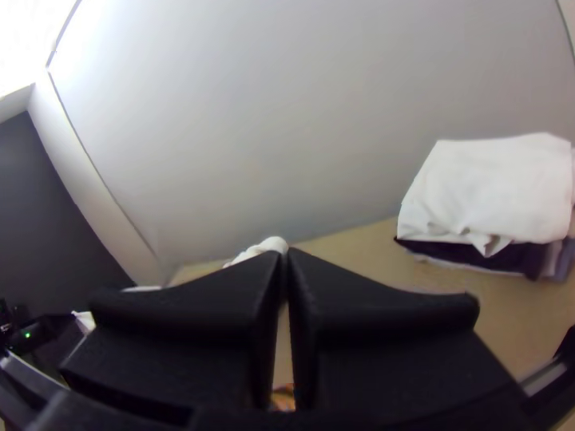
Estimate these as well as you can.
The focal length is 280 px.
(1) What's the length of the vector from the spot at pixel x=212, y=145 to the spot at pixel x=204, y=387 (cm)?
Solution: It comes to 86.3 centimeters.
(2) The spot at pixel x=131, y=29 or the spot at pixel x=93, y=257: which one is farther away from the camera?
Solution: The spot at pixel x=93, y=257, I'd say.
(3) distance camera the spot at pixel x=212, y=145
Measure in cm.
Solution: Depth: 82.9 centimeters.
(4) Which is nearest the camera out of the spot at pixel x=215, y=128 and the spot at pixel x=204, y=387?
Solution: Should be the spot at pixel x=204, y=387.
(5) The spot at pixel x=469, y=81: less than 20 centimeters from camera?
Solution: No.
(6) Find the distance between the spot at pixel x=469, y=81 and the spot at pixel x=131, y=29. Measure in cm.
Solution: My estimate is 103.6 centimeters.
